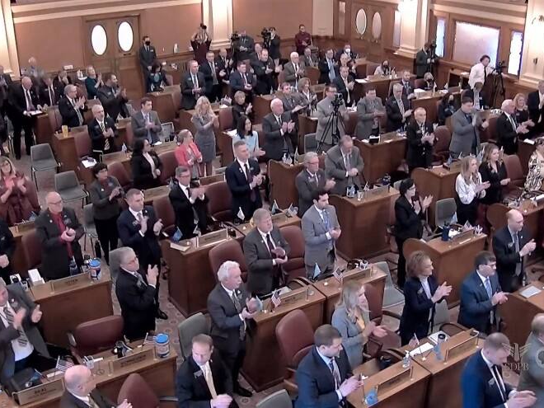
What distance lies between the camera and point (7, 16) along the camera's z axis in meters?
15.1

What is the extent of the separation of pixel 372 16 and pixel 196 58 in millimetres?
5184

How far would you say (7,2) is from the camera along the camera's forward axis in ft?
49.1

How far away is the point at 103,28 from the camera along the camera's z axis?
1674cm

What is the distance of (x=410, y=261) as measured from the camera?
6.24m

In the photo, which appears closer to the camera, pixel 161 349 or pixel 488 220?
pixel 161 349

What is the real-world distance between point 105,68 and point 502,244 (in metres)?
12.7

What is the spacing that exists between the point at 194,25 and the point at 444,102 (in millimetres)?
8093

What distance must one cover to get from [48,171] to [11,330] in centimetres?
638

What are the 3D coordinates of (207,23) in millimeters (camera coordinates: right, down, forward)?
(-1792, -4998, 18092)

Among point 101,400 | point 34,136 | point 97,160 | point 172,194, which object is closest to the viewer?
point 101,400

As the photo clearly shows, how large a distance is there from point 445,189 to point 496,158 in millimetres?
1074

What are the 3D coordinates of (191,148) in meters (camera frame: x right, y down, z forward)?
(-1.19, -0.82, 9.68)

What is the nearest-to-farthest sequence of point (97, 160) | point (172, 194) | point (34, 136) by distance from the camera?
1. point (172, 194)
2. point (97, 160)
3. point (34, 136)

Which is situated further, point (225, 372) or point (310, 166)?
point (310, 166)

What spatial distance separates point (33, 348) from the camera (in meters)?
6.09

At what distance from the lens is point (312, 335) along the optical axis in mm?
6196

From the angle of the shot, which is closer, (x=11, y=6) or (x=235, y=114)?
(x=235, y=114)

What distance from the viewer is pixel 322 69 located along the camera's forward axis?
15310 millimetres

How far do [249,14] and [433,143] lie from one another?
32.5 feet

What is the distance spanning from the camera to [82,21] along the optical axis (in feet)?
53.5

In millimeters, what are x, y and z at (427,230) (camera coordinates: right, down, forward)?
(2219, 377, 9367)

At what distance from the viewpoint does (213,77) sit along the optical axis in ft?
48.6
